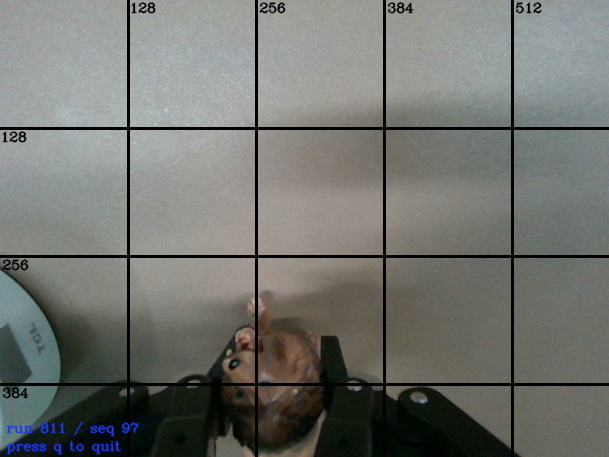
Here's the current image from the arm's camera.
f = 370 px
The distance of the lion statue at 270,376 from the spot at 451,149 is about one hundred fifteen millimetres.
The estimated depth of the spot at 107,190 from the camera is one hundred sixty-five millimetres.
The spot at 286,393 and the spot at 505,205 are one hundred twenty-three millimetres apart.
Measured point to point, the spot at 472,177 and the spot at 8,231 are two hundred thirteen millimetres apart.
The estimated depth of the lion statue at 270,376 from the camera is one hundred eight millimetres.
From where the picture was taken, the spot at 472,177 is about one hundred fifty-eight millimetres away.
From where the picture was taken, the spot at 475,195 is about one hundred sixty millimetres away.
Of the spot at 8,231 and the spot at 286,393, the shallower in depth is the spot at 286,393.
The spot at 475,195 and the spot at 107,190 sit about one hundred sixty-three millimetres from each other.
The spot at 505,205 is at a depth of one hundred sixty-one millimetres.
